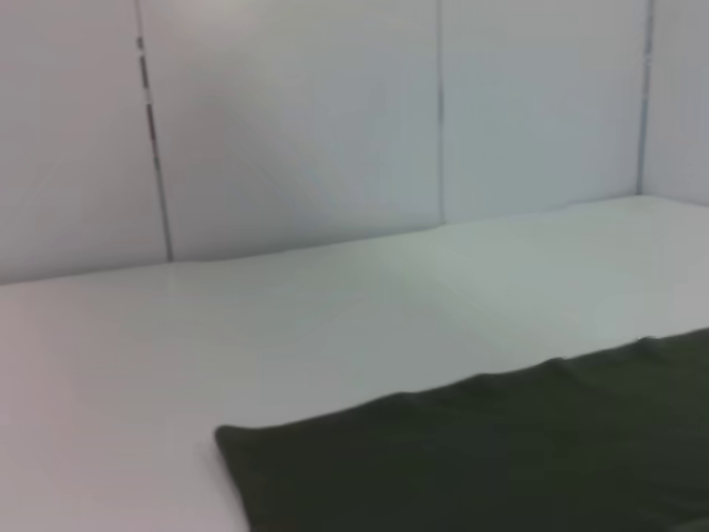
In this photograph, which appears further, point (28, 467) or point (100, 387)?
point (100, 387)

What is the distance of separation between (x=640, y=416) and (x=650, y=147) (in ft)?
2.59

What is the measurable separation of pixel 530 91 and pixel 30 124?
0.68 m

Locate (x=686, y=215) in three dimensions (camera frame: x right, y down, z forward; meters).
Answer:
(0.500, -0.080, 1.006)

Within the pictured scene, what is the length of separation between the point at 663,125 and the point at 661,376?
2.335 ft

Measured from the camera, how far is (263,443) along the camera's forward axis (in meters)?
0.44

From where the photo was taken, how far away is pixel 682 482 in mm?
385

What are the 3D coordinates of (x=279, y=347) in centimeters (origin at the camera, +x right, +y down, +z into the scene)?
(-6.0, 6.9, 59.8)

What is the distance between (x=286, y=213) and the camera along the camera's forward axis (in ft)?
2.96

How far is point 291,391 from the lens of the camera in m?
0.52

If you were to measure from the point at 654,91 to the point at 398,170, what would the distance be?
0.47 meters

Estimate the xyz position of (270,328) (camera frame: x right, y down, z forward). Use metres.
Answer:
(-0.073, 0.056, 0.639)

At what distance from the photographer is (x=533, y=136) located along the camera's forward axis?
1.04 metres

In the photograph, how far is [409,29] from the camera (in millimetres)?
900

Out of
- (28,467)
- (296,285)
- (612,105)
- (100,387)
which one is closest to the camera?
(28,467)

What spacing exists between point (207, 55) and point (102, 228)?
0.796 feet

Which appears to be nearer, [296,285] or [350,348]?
[350,348]

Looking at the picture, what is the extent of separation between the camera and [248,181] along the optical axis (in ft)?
2.85

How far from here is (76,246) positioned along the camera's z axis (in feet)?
2.67

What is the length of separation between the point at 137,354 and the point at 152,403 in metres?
0.10

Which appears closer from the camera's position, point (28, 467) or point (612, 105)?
point (28, 467)

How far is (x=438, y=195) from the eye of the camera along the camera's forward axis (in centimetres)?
99.4

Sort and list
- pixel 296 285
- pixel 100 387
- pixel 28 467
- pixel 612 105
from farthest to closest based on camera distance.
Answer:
pixel 612 105
pixel 296 285
pixel 100 387
pixel 28 467
